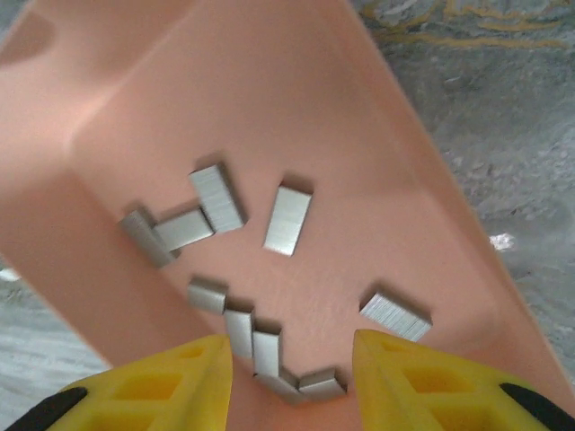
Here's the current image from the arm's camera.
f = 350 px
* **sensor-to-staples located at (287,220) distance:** 13 centimeters
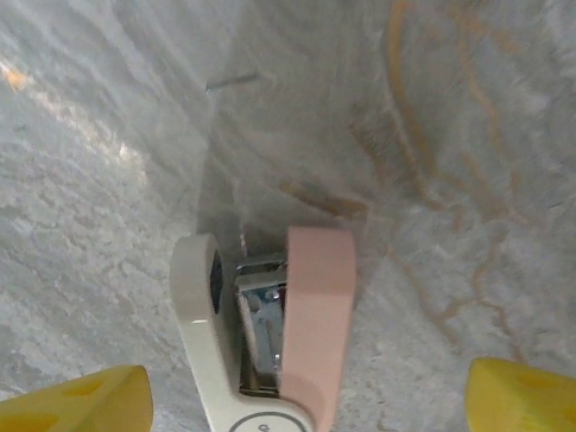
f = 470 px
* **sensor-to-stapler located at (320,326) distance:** 11 centimeters
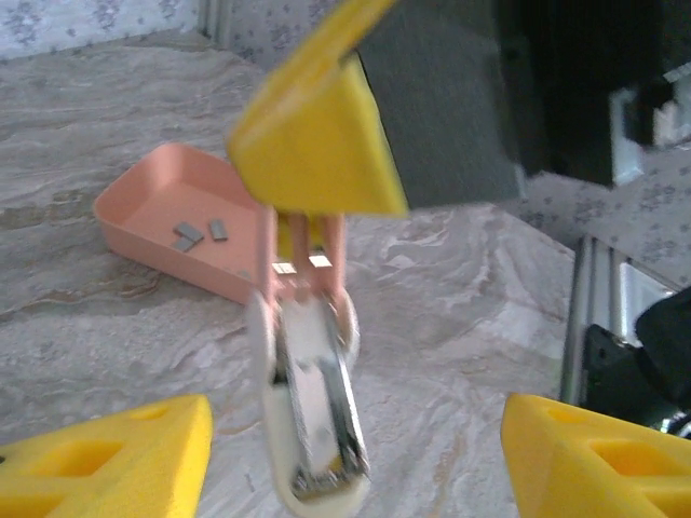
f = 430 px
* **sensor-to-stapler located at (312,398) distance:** 12 centimeters
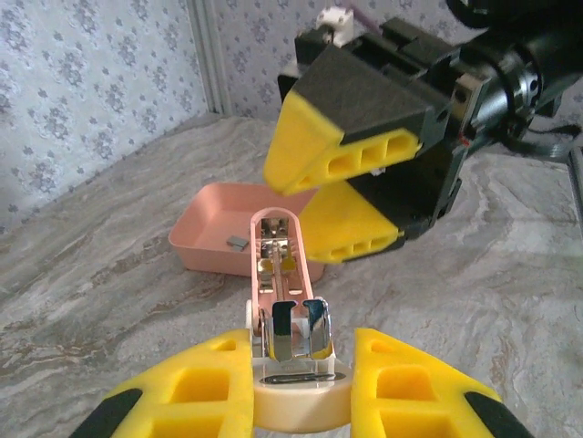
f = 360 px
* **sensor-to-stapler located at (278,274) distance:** 10 centimeters
